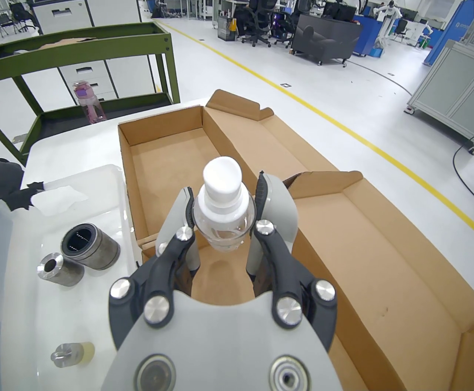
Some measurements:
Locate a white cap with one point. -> (222, 207)
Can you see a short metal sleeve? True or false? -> true
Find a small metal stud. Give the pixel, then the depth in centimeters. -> (68, 353), 18 centimeters
